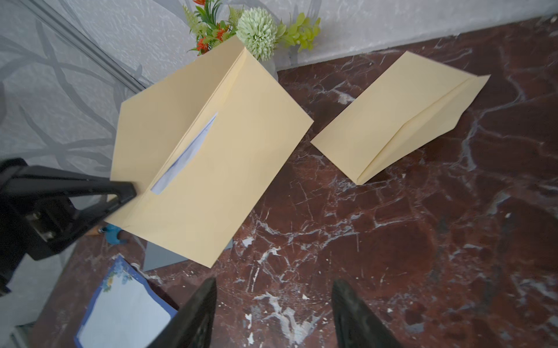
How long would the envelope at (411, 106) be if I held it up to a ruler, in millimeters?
It's about 222mm long.
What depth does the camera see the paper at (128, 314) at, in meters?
It's roughly 0.370m from the lens.
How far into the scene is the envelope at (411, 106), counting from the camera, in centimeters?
Looks like 29.9cm.
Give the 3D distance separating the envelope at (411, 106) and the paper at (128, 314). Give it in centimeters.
It comes to 60.0cm.
